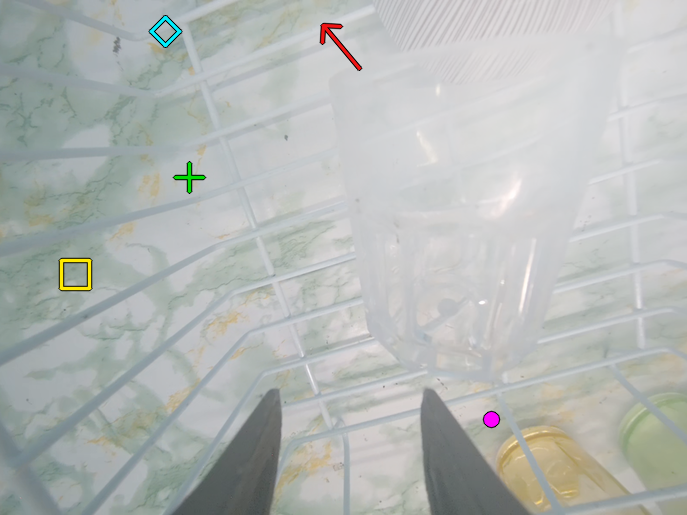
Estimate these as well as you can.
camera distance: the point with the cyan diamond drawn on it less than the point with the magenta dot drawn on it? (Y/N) Y
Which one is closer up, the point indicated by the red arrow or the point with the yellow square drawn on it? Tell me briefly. The point indicated by the red arrow, by the look of it.
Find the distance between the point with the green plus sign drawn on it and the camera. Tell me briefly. About 17.3 centimeters from the camera.
